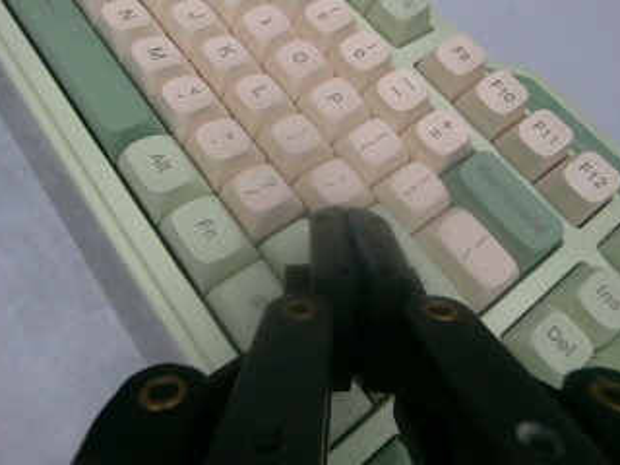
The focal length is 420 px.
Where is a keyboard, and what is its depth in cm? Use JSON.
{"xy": [233, 113], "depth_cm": 12.9}
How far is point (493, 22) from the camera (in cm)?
21.7
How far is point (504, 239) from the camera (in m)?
0.119
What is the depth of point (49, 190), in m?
0.134
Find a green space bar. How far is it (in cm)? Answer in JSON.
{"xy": [109, 101], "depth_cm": 12.0}
